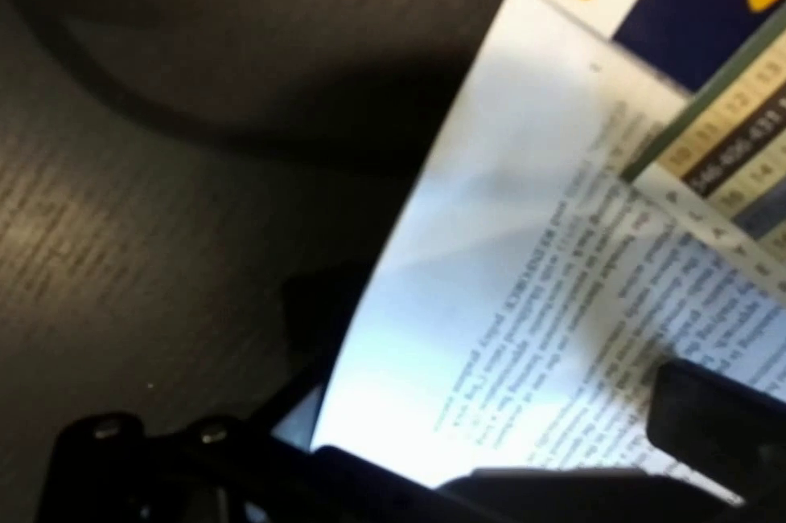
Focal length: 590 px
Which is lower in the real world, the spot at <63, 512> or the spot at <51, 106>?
spot at <51, 106>
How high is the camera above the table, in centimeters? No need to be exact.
13
